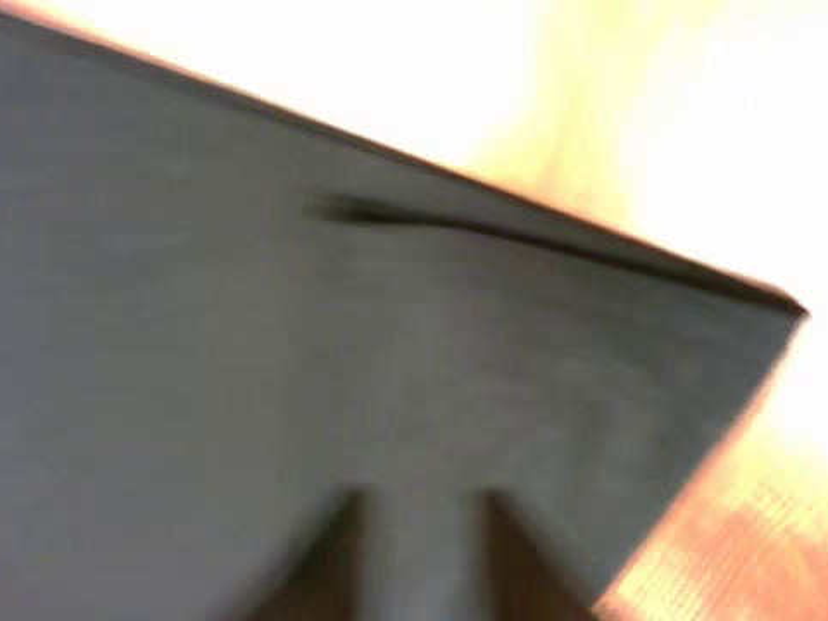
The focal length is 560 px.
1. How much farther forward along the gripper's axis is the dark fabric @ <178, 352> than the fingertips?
around 10.9 cm
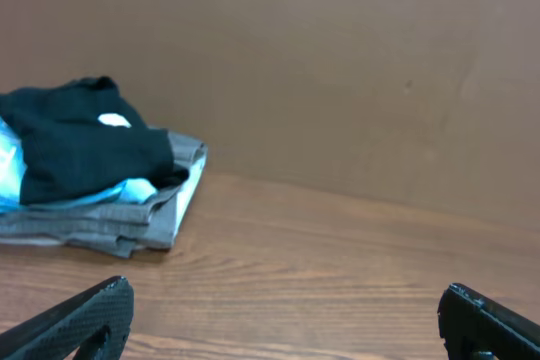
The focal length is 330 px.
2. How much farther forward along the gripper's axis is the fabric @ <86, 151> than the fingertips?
around 24.4 cm
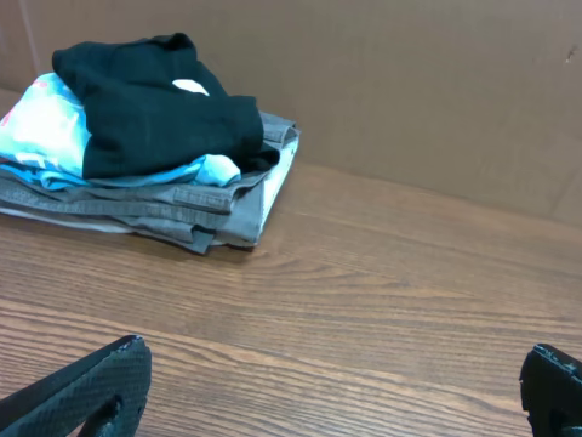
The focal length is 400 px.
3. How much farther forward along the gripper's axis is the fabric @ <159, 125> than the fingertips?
around 25.5 cm
